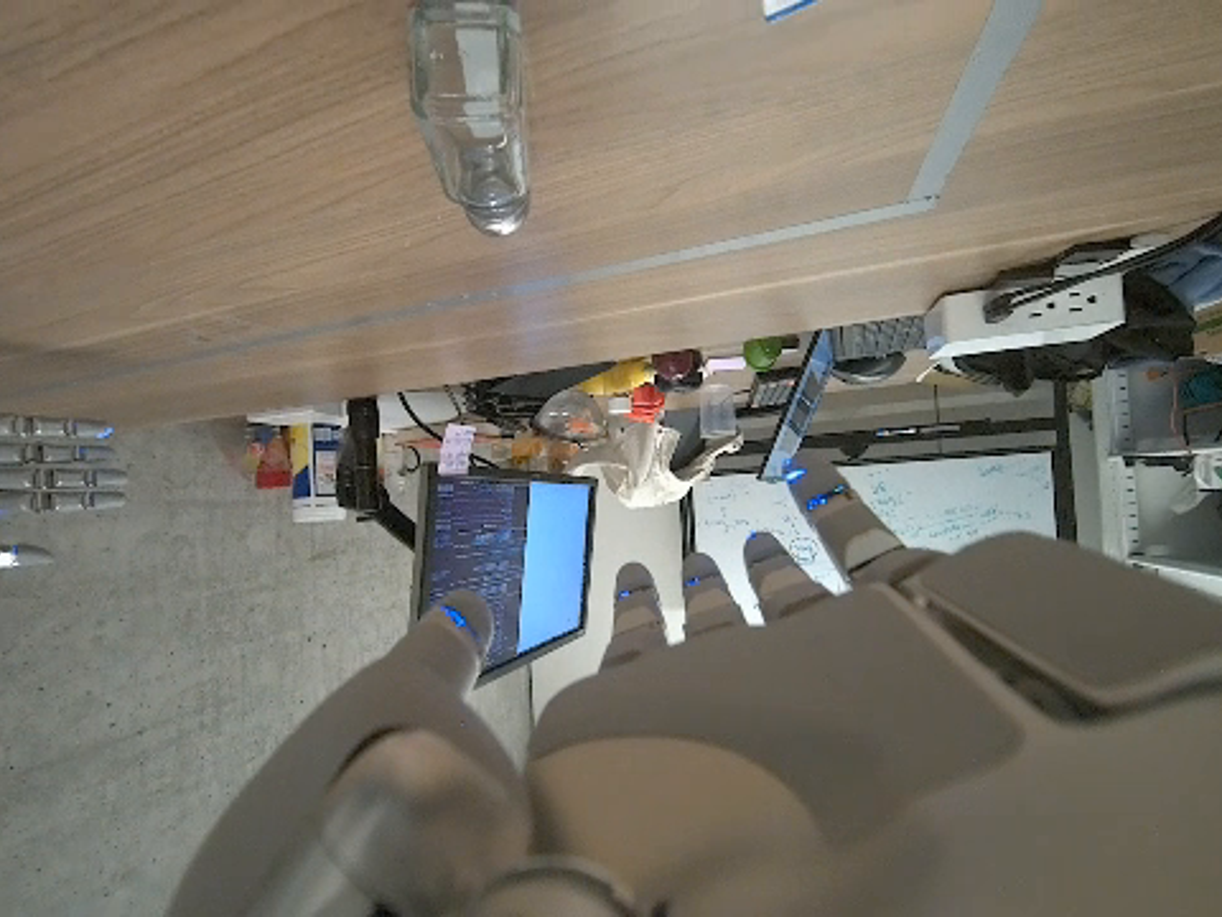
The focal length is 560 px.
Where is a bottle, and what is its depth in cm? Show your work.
Position in the image: (469, 103)
Endpoints: (418, 120), (525, 115)
Size in the image = √((525 − 418)² + (120 − 115)²) = 107 px
Physical size ≈ 3.8 cm
Depth = focal length × physical size ÷ size in the image = 560 × 3.8 ÷ 107 = 19.9 cm
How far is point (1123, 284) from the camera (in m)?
1.195
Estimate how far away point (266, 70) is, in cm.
22.3
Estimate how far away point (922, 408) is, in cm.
217.0
